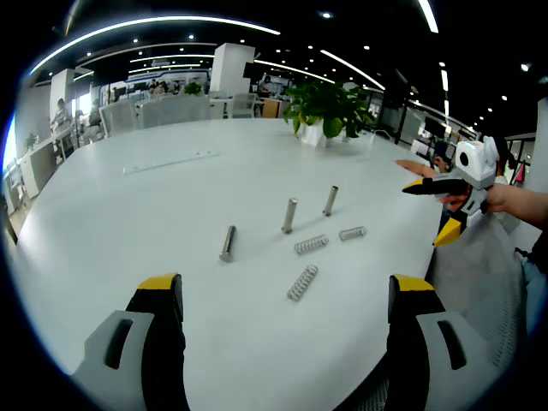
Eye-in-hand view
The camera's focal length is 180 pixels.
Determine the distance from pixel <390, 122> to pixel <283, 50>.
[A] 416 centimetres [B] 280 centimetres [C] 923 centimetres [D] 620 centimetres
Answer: [A]
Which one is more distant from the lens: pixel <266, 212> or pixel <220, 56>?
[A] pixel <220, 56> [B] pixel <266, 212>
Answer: [A]
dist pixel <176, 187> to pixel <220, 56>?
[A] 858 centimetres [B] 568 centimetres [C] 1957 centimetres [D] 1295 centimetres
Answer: [B]
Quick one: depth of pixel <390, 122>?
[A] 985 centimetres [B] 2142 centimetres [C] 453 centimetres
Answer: [C]
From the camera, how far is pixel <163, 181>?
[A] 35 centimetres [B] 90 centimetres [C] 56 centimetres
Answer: [A]
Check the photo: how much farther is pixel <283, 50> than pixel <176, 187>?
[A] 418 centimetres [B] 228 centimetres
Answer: [A]
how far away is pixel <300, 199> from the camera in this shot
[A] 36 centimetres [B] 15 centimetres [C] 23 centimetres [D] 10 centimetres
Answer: [A]
